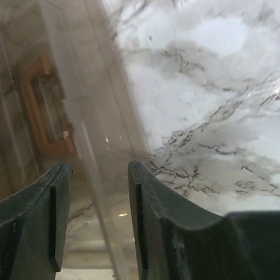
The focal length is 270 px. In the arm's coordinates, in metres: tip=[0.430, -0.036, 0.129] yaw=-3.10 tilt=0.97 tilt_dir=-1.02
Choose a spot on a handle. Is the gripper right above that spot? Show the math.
Handle: pixel (35, 113)
Where the gripper would land: (176, 145)
Gap right in the image ≈ -0.185 m
Gap up in the image ≈ 0.032 m
Image right, in the arm's axes = (cos(yaw), sin(yaw)) = (cos(-3.10), sin(-3.10)) = (-0.999, -0.042)
Image up, in the arm's axes = (-sin(yaw), cos(yaw)) = (0.042, -0.999)
Move = gap right * image right + gap up * image up = -0.185 * (-0.999, -0.042) + 0.032 * (0.042, -0.999) = (0.186, -0.024) m
New position = tip + move = (0.430, -0.036) + (0.186, -0.024) = (0.616, -0.060) m
Distance to move = sqrt(0.186^2 + (-0.024)^2) = 0.188 m
Lined up (within 0.02 m)? 0.188 >= 0.02, so no
